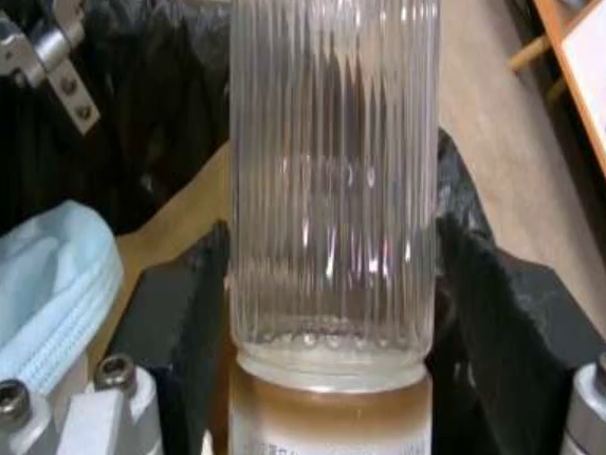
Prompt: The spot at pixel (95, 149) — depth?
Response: 21.0 centimetres

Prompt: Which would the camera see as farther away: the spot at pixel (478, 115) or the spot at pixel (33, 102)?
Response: The spot at pixel (478, 115)

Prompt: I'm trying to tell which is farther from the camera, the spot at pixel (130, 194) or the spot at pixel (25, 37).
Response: The spot at pixel (130, 194)

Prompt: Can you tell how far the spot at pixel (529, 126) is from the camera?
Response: 149.1 centimetres

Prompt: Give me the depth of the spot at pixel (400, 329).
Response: 10.5 centimetres

